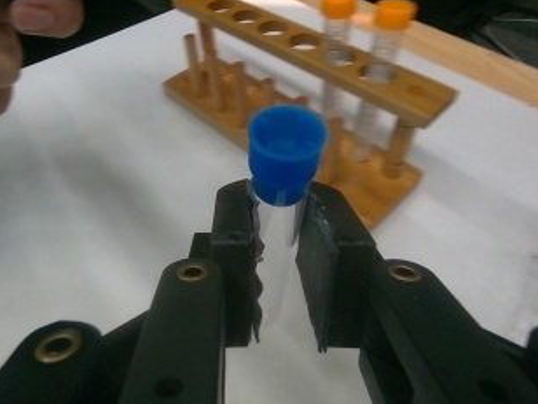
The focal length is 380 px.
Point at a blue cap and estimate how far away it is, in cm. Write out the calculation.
Position in the image: (287, 130)
Opposite edges: (248, 155), (318, 155)
Apparent size = 318 - 248 = 70 px
Real size ≈ 1.3 cm
Distance = focal length * real size / apparent size = 380 * 1.3 / 70 = 7.1 cm
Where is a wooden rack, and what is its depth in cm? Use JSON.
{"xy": [215, 88], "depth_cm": 31.9}
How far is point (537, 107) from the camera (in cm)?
36.5
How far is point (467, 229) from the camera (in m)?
0.26
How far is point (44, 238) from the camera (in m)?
0.28
